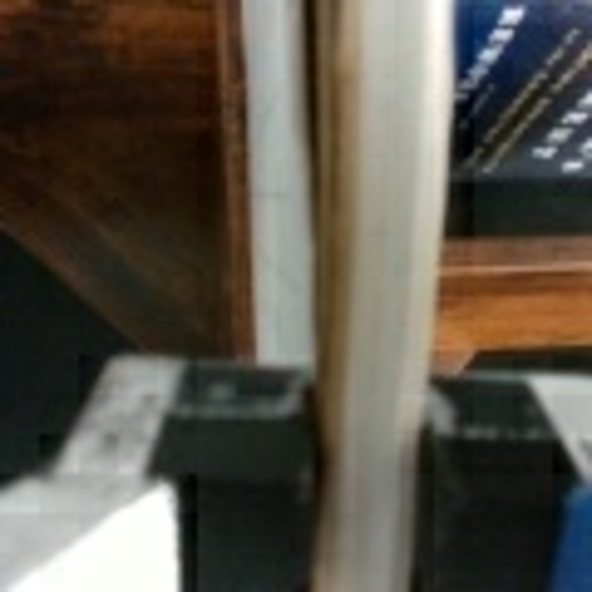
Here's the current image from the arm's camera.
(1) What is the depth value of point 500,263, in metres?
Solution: 0.268 metres
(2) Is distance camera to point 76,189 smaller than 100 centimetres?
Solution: yes
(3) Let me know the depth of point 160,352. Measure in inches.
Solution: 16.1 inches
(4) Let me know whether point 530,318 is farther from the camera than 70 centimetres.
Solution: no
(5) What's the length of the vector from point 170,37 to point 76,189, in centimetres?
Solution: 10.6 centimetres
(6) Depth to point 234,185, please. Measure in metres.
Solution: 0.256 metres
